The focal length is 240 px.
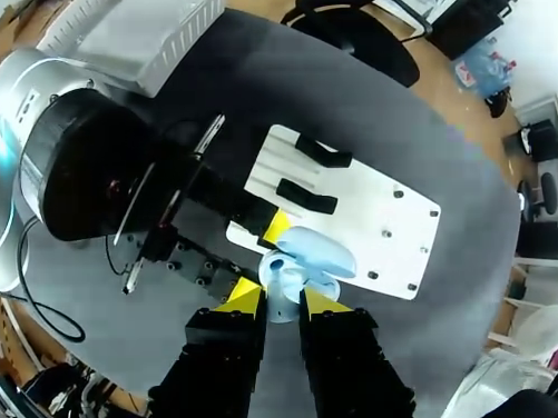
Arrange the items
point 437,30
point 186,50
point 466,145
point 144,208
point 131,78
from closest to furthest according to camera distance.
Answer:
point 144,208 < point 131,78 < point 186,50 < point 466,145 < point 437,30

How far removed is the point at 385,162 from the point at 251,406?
43.3 cm

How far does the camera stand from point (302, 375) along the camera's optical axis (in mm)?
284

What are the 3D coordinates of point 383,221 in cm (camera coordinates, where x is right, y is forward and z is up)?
(14.5, 30.6, -1.8)

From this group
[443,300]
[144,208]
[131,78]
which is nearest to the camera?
[144,208]

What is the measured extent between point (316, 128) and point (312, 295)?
25.6cm

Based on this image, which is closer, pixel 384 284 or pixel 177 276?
pixel 177 276

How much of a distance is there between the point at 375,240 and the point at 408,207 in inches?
2.99

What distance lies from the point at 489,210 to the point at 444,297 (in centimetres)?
22.3

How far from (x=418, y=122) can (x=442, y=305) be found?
331 mm

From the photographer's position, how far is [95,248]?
0.822ft

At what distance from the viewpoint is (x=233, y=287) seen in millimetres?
130

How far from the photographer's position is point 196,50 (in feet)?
0.951

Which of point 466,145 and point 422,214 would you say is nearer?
point 422,214

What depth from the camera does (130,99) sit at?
271 mm

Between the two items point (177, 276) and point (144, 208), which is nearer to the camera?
point (144, 208)

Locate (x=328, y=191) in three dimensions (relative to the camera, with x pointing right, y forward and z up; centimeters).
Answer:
(6.2, 29.7, 2.2)

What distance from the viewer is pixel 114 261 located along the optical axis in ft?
0.838

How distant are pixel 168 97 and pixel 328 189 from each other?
0.257 metres

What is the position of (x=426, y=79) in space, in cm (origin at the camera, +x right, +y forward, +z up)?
(102.5, 123.8, 92.0)

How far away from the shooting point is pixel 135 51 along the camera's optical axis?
0.199m

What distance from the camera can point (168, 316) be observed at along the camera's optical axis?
0.263m

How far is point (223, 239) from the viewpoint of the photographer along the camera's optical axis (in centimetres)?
28.1
